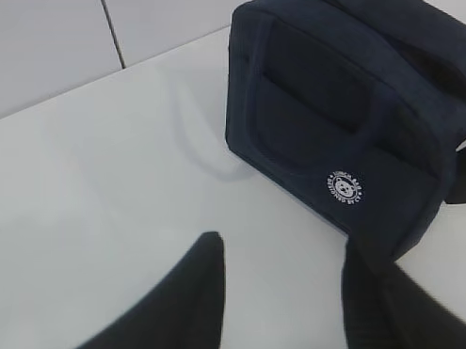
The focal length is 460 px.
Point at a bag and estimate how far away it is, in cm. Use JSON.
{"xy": [360, 86], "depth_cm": 33.4}
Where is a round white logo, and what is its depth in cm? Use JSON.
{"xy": [345, 187], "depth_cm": 41.1}
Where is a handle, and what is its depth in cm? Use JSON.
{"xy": [372, 129], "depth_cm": 34.8}
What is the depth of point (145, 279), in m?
0.42
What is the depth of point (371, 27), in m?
0.36
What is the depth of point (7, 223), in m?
0.46
